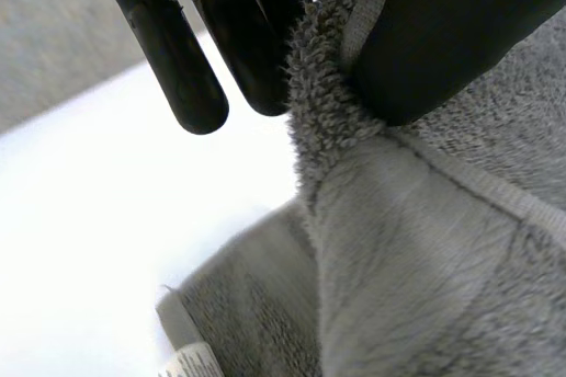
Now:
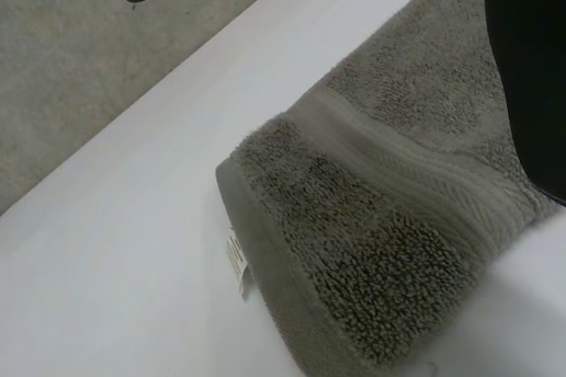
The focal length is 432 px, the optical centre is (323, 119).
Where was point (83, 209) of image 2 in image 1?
[2, 201]
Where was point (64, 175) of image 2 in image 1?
out of view
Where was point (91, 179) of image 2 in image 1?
[14, 170]
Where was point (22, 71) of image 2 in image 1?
out of view
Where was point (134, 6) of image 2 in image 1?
[92, 9]
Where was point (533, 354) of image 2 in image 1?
out of view
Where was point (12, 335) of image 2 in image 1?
out of view
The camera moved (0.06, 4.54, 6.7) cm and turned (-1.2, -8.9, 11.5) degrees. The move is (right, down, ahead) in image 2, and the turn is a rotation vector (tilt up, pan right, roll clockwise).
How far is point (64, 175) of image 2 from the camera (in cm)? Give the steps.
In image 1: out of view, so can't triangulate
Estimated depth ≈ 55.7 cm
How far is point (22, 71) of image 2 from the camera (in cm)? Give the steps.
In image 1: out of view, so can't triangulate
Estimated depth ≈ 54.8 cm
